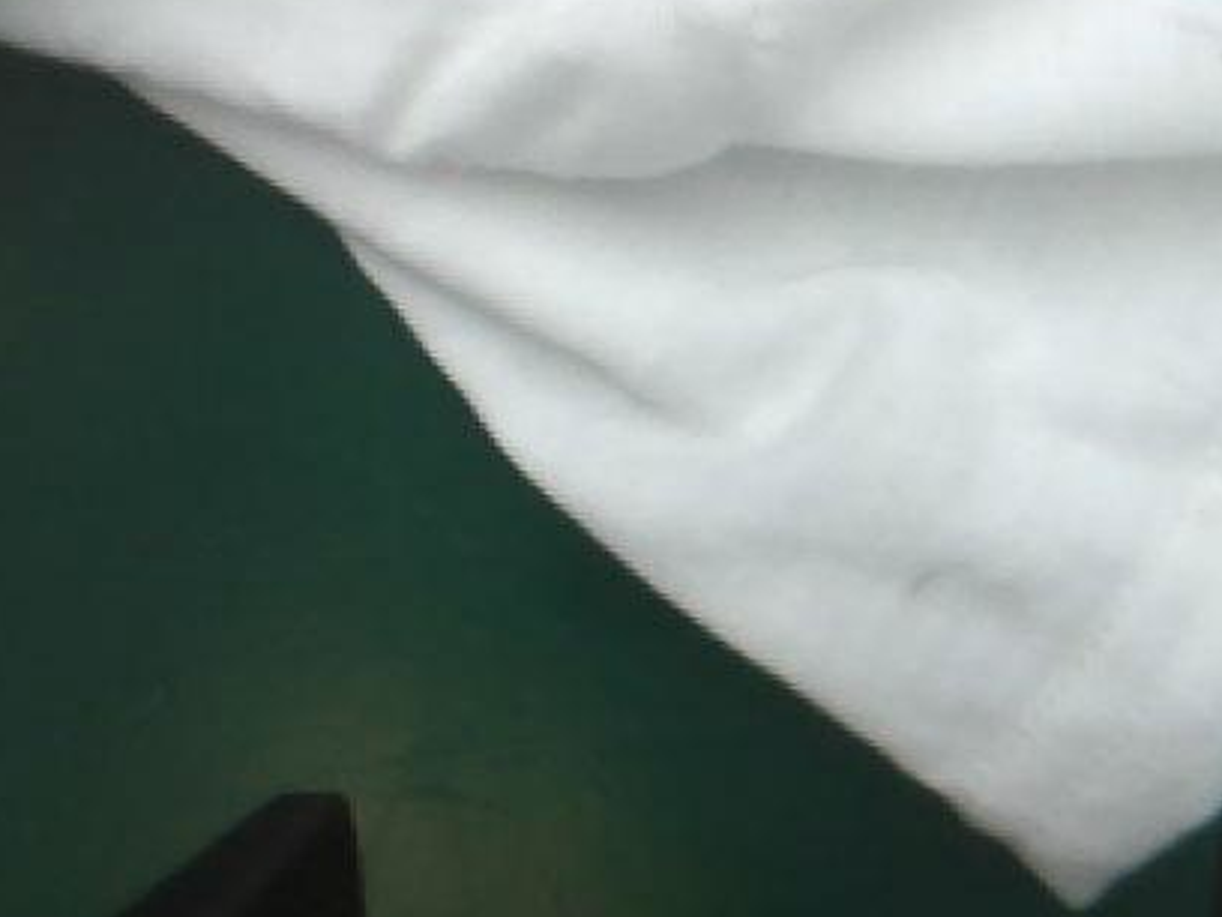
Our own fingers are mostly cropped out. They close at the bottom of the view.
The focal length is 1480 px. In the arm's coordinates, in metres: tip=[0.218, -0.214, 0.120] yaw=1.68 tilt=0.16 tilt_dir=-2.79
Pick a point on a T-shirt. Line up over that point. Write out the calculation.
T-shirt: at (1040, 615)
Going straight down, the gripper lands at: (811, 734)
Gap right in the image ≈ 0.022 m
Gap up in the image ≈ 0.016 m
Image right, in the arm's axes = (cos(yaw), sin(yaw)) = (cos(1.68), sin(1.68)) = (-0.109, 0.994)
Image up, in the arm's axes = (-sin(yaw), cos(yaw)) = (-0.994, -0.109)
Move = gap right × image right + gap up × image up = 0.022 × (-0.109, 0.994) + 0.016 × (-0.994, -0.109) = (-0.018, 0.020) m
Target = tip + move = (0.218, -0.214) + (-0.018, 0.020) = (0.200, -0.194) m
Length of the move = √((-0.018)² + 0.020²) = 0.027 m
Lined up before the move (within 0.02 m)? 0.027 ≥ 0.02, so no
